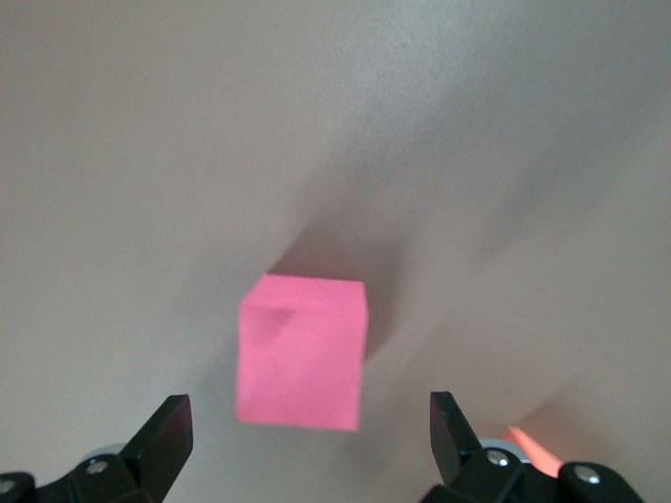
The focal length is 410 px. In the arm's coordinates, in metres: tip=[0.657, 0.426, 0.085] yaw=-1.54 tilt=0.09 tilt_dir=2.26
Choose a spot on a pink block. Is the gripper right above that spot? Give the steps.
Pink block: at (304, 325)
Spot straight below the gripper: (317, 372)
Offset right in the picture: about -0.005 m
Offset up in the picture: about 0.023 m
Picture right, in the arm's axes = (cos(yaw), sin(yaw)) = (cos(-1.54), sin(-1.54)) = (0.031, -1.000)
Picture up, in the arm's axes = (-sin(yaw), cos(yaw)) = (1.000, 0.031)
Move = offset right * picture right + offset up * picture up = -0.005 * (0.031, -1.000) + 0.023 * (1.000, 0.031) = (0.023, 0.006) m
Target = tip + move = (0.657, 0.426) + (0.023, 0.006) = (0.680, 0.432) m
Length of the move = sqrt(0.023^2 + 0.006^2) = 0.024 m
Lined up (within 0.02 m)? 0.024 >= 0.02, so no
